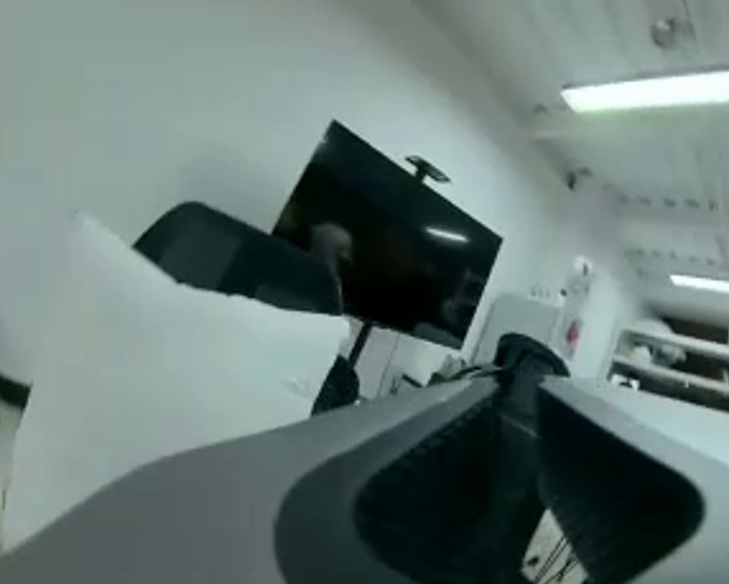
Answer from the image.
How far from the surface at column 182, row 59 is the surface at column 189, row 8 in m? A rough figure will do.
I'd say 0.2 meters.
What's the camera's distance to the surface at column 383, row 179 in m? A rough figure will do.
Roughly 1.7 meters from the viewpoint.
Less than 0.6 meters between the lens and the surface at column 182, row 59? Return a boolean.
false
